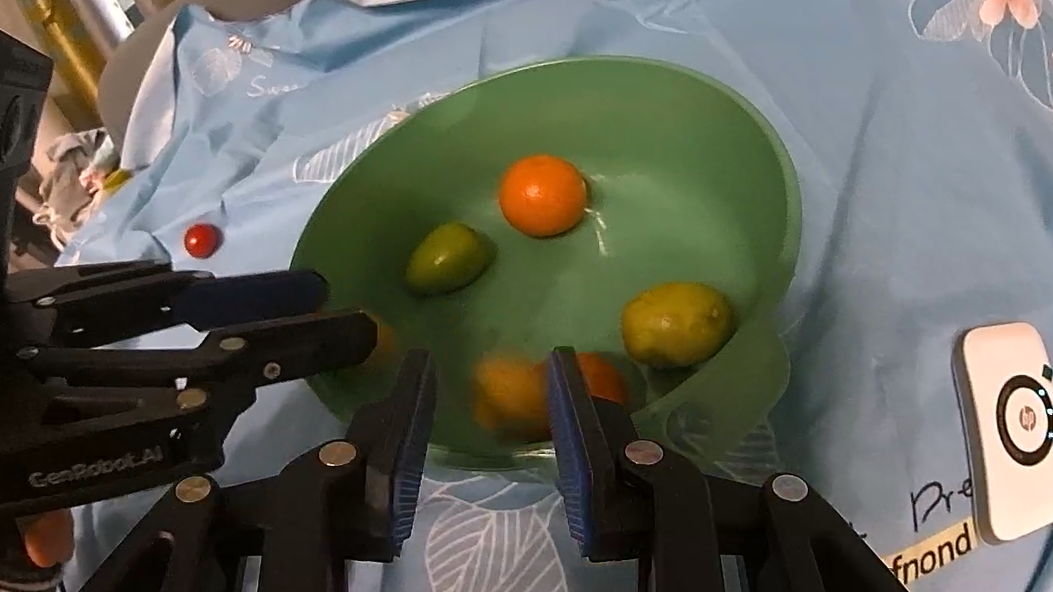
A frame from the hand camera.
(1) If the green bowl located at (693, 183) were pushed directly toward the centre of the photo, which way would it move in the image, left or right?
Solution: left
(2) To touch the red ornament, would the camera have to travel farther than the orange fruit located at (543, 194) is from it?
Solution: yes
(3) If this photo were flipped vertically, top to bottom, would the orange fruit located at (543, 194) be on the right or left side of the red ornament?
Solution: right
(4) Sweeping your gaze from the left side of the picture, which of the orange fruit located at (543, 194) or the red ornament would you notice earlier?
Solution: the red ornament
